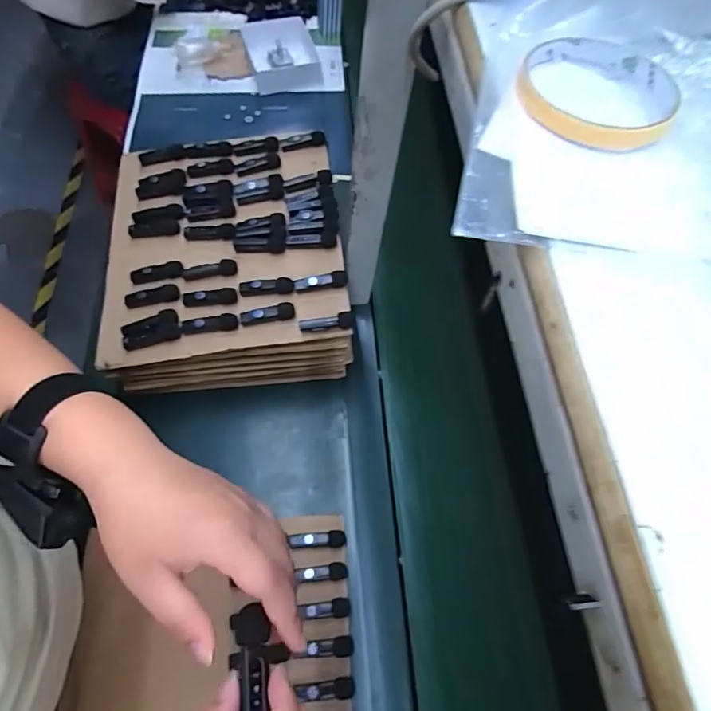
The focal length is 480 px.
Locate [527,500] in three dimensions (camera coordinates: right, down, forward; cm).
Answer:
(19.8, 16.8, 55.0)

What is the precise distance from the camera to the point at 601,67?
273 millimetres

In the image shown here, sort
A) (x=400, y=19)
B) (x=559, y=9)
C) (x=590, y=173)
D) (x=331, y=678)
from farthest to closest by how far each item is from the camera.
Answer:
1. (x=331, y=678)
2. (x=400, y=19)
3. (x=559, y=9)
4. (x=590, y=173)

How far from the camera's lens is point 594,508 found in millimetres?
171

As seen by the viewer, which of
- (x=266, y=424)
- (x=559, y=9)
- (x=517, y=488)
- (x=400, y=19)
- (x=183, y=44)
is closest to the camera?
(x=559, y=9)

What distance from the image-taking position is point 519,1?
0.938 ft

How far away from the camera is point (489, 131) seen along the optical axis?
0.773 ft

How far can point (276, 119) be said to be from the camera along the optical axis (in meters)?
0.912

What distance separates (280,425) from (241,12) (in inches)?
36.97

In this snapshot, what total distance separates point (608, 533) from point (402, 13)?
372 mm

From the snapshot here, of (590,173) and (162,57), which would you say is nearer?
(590,173)

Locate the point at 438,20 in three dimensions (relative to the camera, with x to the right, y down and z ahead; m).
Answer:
(0.054, -0.218, 0.310)

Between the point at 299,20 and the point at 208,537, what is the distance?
3.481 ft

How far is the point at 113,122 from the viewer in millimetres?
1257

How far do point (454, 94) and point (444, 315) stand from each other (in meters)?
0.386

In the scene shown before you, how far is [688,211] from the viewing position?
0.217m

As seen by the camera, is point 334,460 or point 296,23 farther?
point 296,23

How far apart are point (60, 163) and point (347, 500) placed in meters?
1.908

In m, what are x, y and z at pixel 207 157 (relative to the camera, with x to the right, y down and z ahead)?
(-0.211, -0.282, 0.680)

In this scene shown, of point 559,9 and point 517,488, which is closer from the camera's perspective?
point 559,9

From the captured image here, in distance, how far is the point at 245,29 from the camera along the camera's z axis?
3.184 feet

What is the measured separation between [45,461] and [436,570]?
0.438 m

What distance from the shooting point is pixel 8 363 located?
0.302m
